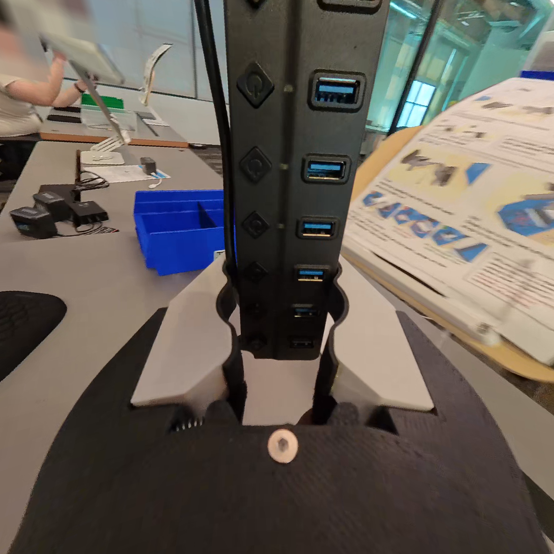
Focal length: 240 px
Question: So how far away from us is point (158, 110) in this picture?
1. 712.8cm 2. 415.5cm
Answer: 2

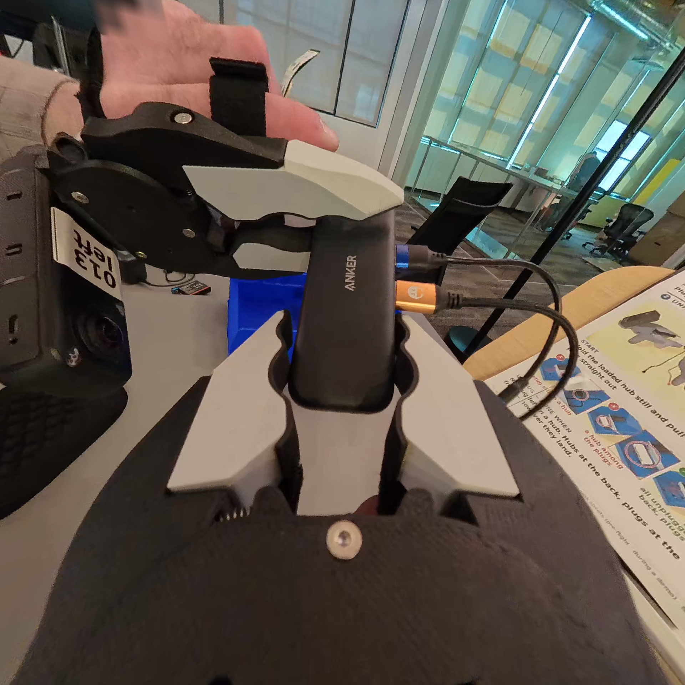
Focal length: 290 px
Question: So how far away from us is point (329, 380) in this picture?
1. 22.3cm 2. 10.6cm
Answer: 2

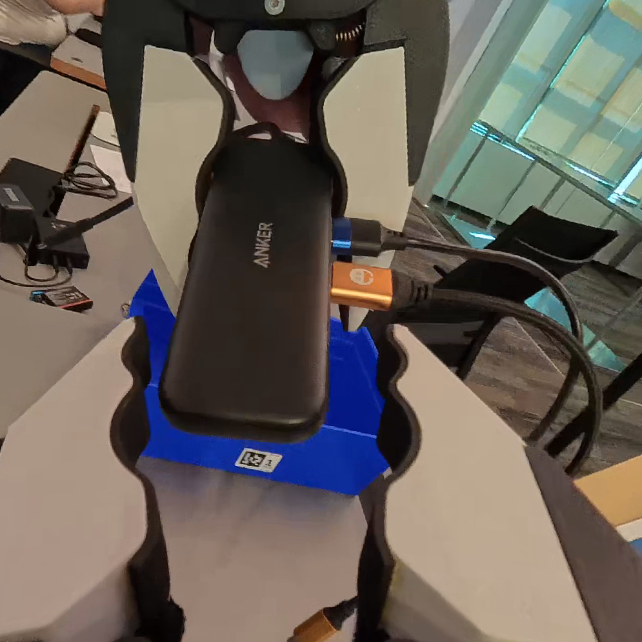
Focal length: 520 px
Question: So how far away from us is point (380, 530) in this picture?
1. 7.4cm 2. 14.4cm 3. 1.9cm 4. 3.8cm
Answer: 1

